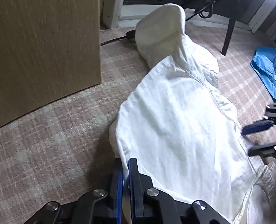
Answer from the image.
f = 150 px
Find the distance between the point at (x=183, y=69) and the camera. Give it in inches.
Answer:
around 7.0 inches
How far would I have to move to get from the dark chair leg seen at (x=229, y=34) to the point at (x=133, y=171) in a straight line? Give it in inches.
Answer:
around 13.2 inches
Is it the dark chair leg seen at (x=229, y=34) or the point at (x=192, y=115) that's closer to the camera?
Answer:
the point at (x=192, y=115)
How far off is the point at (x=168, y=187) from whoever took this picture? Give it in inches.
Answer:
around 5.0 inches
depth from camera for the point at (x=175, y=63)
Give it in inches.
Answer:
around 7.0 inches
How far away does the point at (x=133, y=171) sit from the point where this was shot? Give it in inches.
Answer:
around 3.6 inches
How far is the point at (x=139, y=177) located from the point at (x=192, y=115)? Give it in inches.
Answer:
around 4.1 inches
Say the depth of the point at (x=139, y=177). Give it in inches.
Answer:
around 3.4 inches
